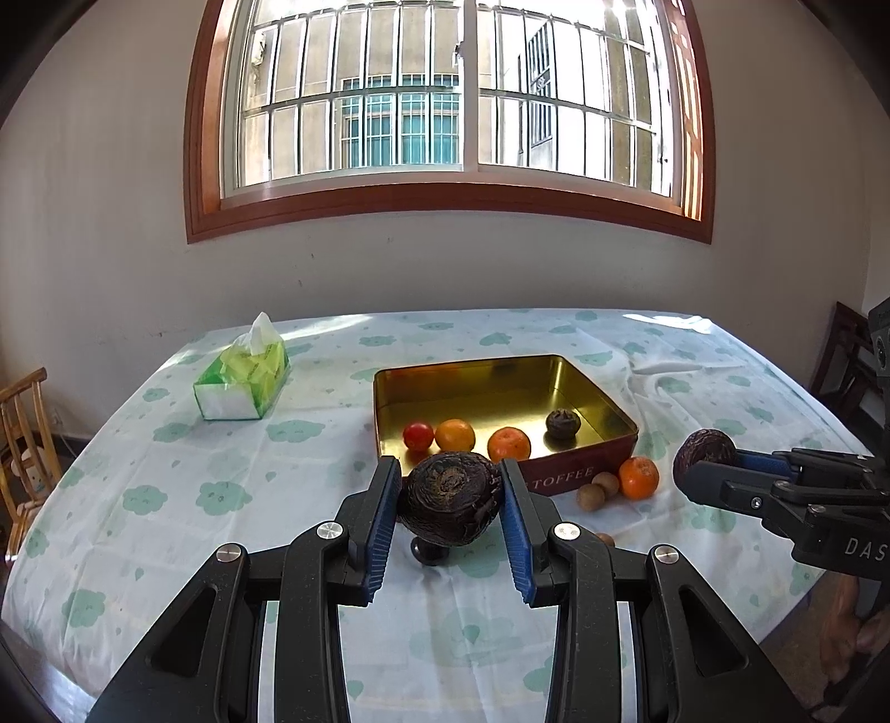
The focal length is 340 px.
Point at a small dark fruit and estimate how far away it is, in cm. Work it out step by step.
Position in the image: (563, 423)
Opposite edges: (545, 425), (581, 425)
Size in the image = 581 − 545 = 36 px
Actual size ≈ 3.8 cm
Distance = focal length × actual size ÷ size in the image = 340 × 3.8 ÷ 36 = 35.9 cm
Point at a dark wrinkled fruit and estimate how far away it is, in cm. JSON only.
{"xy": [451, 501], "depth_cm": 10.2}
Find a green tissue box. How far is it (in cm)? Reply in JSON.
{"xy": [242, 384], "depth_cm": 35.5}
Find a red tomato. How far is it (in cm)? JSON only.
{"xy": [418, 435], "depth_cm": 32.3}
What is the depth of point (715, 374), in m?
0.48
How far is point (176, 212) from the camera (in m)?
0.63
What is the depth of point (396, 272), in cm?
78.8
